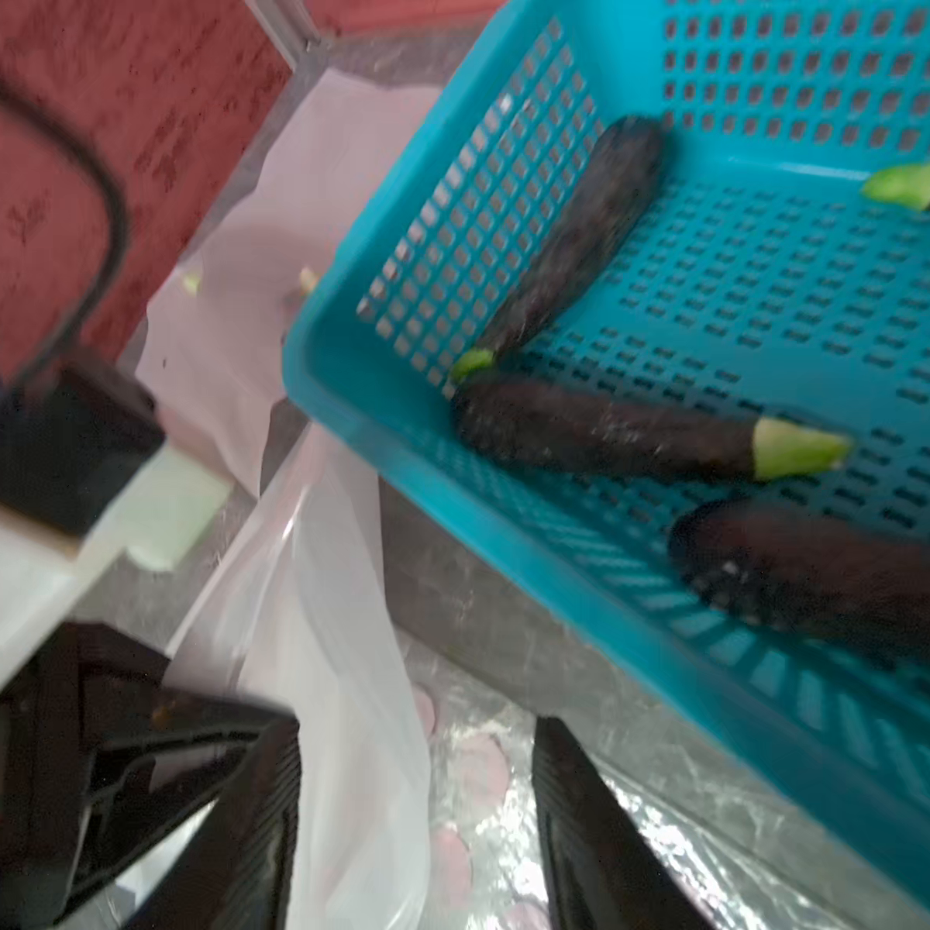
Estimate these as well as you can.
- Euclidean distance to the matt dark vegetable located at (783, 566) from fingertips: 15 cm
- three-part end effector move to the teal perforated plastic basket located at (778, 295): Right: 16 cm, up: 4 cm and forward: 18 cm
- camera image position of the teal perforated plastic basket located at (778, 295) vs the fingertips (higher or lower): Higher
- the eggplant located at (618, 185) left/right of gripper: Right
